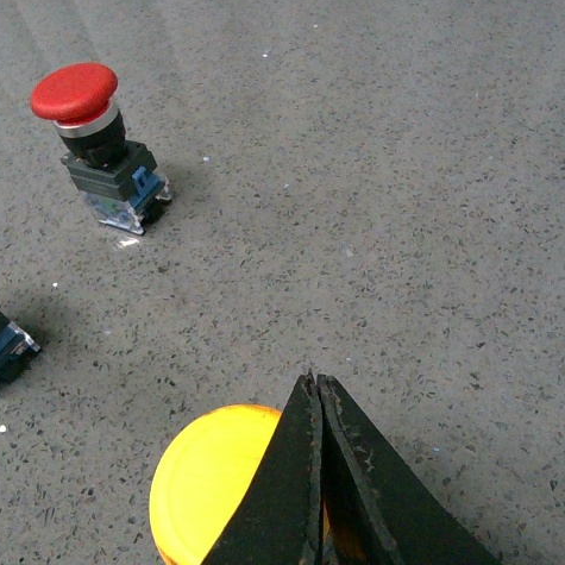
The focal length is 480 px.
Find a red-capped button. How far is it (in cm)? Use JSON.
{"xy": [74, 94], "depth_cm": 19.1}
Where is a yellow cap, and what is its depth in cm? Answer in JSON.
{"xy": [208, 464], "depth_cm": 9.2}
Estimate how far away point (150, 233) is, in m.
0.23
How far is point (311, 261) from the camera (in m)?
0.21
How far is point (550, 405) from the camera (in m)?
0.16
